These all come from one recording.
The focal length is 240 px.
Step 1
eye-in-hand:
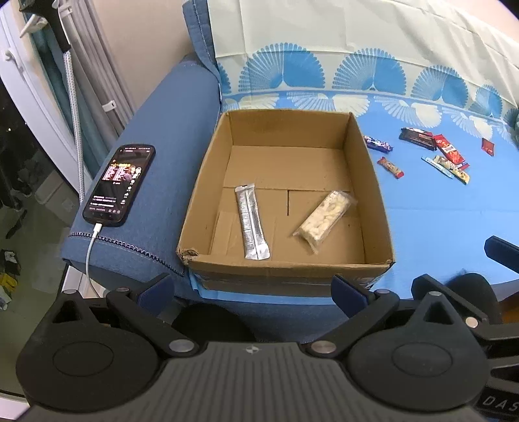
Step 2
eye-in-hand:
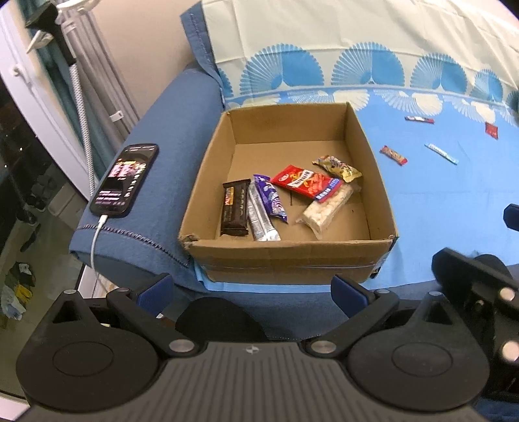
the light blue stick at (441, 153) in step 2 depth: 47.2 cm
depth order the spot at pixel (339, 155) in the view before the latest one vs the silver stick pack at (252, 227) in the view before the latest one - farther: The spot at pixel (339, 155) in the view before the latest one
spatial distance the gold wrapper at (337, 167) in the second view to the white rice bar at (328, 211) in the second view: 10.3 cm
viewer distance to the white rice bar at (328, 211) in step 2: 37.8 cm
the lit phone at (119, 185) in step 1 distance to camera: 32.5 cm
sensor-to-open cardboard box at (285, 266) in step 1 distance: 28.0 cm
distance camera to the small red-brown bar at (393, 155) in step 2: 49.1 cm
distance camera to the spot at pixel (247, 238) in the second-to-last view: 40.8 cm
